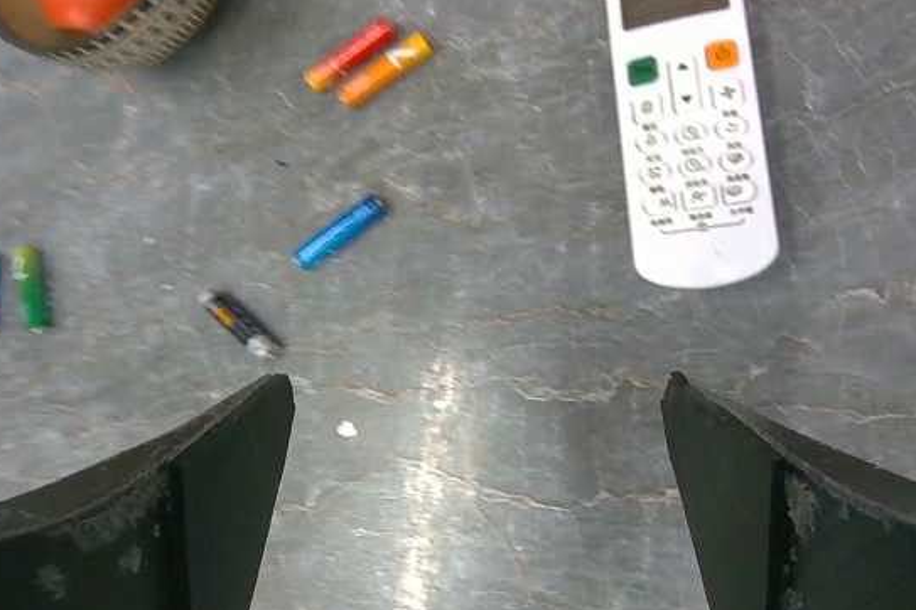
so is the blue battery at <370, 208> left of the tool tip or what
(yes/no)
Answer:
yes
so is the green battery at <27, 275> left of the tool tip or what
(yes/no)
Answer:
yes
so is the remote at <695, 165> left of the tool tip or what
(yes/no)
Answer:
no
